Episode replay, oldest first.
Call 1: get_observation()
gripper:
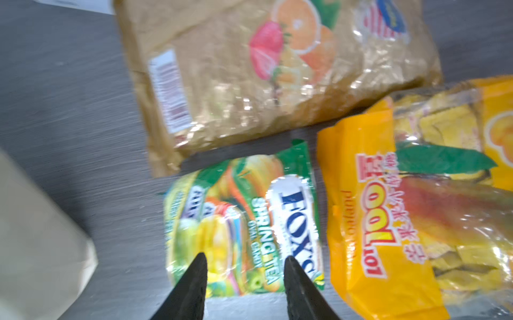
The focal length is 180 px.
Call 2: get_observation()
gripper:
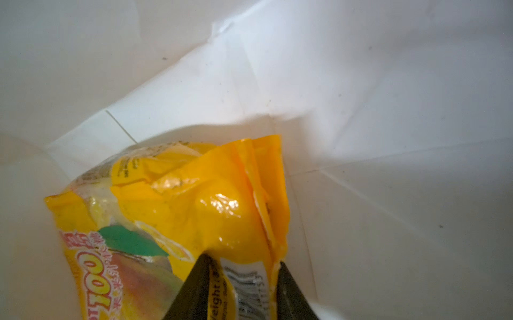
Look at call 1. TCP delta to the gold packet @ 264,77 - right by 1.6 cm, up by 8.0 cm, forward by 8.8 cm
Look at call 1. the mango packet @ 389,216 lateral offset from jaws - right by 10.4 cm
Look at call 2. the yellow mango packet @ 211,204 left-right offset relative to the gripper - left by 1.4 cm
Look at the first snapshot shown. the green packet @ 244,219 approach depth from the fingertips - 5.2 cm
